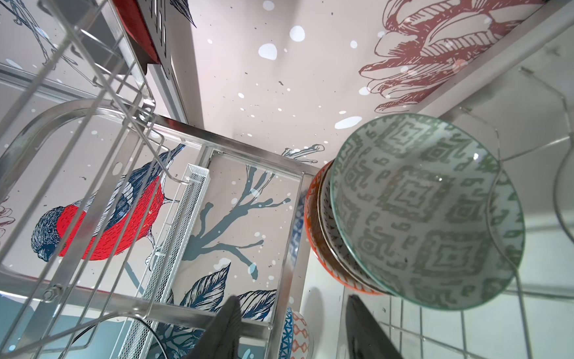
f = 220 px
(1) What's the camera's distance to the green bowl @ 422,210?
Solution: 17.8 centimeters
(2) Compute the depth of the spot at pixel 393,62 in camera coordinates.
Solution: 31.7 centimeters
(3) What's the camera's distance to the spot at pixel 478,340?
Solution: 17.1 centimeters
